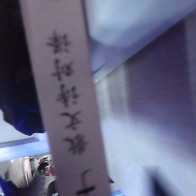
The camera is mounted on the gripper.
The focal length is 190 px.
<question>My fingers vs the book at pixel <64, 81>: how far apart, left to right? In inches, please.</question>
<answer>left: 0.2</answer>
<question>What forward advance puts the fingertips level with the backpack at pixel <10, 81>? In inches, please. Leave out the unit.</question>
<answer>7.9</answer>
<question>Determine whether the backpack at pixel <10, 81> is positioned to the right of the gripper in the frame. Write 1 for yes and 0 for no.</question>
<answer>0</answer>
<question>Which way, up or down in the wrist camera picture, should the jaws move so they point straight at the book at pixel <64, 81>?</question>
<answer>up</answer>
